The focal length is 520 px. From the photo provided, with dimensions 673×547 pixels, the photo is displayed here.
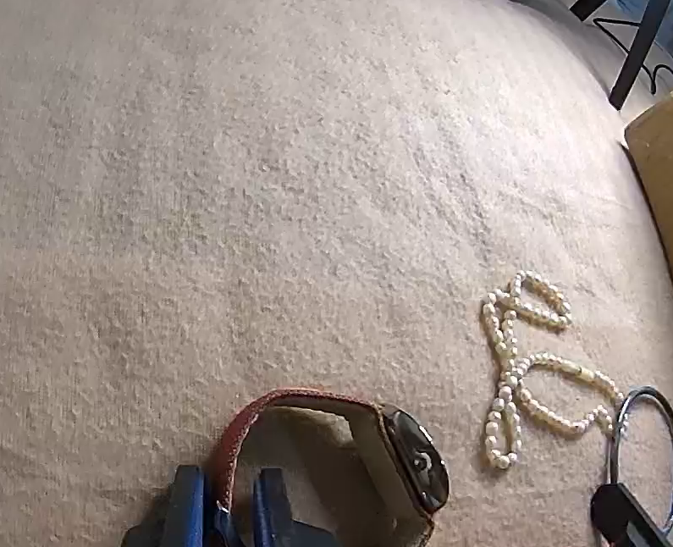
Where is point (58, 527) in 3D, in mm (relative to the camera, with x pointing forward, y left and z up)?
(96, 62, -57)

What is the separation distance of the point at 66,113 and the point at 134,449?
10.5cm

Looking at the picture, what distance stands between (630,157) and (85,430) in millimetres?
346

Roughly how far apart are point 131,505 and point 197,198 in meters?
0.09

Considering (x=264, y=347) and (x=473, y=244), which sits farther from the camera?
(x=473, y=244)

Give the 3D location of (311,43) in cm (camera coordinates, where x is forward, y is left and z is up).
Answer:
(20.6, 0.7, 9.7)

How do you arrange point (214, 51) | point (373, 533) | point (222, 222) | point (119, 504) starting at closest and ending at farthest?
point (119, 504)
point (373, 533)
point (222, 222)
point (214, 51)

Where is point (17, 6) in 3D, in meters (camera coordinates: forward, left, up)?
(0.156, 0.114, 0.110)

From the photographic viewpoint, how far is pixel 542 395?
17.4 cm

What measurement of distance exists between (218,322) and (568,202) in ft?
0.60

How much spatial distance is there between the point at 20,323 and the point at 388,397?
0.10 meters

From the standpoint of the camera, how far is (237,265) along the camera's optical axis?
0.14 meters

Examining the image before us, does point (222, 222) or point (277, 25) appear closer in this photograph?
point (222, 222)

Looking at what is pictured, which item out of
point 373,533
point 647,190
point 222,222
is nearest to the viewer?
point 373,533

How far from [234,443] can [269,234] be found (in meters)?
0.06

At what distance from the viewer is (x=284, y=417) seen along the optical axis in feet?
0.43

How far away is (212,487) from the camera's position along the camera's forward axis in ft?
0.37

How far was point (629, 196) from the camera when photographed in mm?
276

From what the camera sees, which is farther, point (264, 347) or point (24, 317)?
point (264, 347)

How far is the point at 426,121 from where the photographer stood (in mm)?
212

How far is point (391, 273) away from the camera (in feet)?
0.55

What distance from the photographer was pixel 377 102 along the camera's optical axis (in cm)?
20.4

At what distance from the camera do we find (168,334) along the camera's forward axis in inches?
5.01
